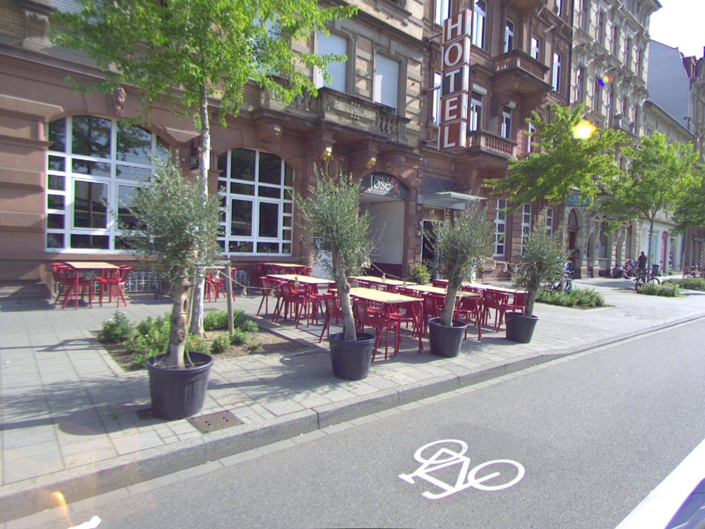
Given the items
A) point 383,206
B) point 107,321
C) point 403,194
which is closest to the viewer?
point 107,321

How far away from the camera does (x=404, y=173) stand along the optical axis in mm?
15437

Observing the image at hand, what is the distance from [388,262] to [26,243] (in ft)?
36.4

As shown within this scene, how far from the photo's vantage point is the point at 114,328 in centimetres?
604

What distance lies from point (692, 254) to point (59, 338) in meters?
49.7

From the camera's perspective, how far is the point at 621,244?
29.1 meters

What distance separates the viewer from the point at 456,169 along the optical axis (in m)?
17.2

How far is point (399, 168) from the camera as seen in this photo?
15.3 metres

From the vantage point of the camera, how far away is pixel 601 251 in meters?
26.5

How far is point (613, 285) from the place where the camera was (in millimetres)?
19782

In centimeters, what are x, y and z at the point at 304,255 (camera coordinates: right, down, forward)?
(-55, -11, 512)

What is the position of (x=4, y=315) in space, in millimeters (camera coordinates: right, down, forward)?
(-5500, 775, 7141)

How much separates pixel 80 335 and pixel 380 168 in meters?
10.6

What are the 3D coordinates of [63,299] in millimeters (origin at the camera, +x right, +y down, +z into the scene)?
(-5796, 663, 9021)

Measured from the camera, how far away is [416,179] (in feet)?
51.6

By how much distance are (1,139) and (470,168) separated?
1401 centimetres

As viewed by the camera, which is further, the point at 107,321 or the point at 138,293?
the point at 138,293

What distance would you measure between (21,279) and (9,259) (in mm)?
417

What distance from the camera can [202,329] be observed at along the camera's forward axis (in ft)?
22.1

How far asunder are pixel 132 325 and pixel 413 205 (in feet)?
37.0

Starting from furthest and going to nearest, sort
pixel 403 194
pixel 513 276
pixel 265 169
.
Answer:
pixel 265 169
pixel 403 194
pixel 513 276

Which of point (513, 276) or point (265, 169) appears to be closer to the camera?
point (513, 276)

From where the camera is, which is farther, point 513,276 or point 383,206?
point 383,206
